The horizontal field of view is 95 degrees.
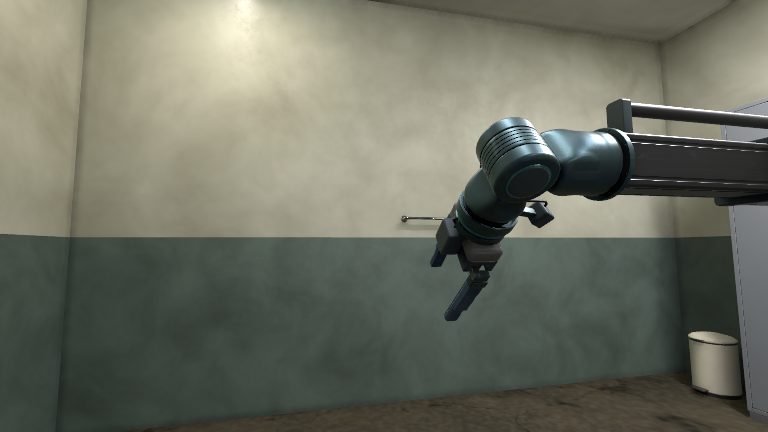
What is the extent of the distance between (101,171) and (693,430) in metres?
3.54

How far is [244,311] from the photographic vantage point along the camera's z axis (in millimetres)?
2115

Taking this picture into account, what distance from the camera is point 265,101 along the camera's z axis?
2.25m

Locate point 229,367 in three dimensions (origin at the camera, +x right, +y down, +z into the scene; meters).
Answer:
(-0.902, 0.884, 2.070)

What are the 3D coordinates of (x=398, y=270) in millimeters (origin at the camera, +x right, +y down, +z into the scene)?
(96, 361, 2347)

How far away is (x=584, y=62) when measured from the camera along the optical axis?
284.2cm

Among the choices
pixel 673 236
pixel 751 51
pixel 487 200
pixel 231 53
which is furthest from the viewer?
pixel 673 236

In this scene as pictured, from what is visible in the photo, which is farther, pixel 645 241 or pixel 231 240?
pixel 645 241

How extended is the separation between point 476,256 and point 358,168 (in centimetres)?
199.8

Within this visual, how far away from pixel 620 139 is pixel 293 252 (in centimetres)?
204.4

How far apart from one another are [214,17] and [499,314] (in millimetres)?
2707

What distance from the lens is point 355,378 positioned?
2.22m

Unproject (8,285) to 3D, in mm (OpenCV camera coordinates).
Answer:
(-1639, 303, 1548)

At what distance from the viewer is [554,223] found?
8.681 ft

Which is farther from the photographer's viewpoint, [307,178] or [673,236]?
[673,236]

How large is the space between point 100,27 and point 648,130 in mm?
3957

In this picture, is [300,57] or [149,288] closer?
[149,288]

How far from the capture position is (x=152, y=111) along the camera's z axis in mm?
2102

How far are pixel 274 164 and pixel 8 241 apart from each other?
1.25 meters

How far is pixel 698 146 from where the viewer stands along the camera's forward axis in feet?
1.23

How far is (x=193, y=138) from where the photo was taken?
213.9 centimetres

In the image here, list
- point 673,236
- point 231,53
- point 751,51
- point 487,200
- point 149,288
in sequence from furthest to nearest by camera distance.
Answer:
point 673,236
point 751,51
point 231,53
point 149,288
point 487,200

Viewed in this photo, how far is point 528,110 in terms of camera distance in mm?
2684
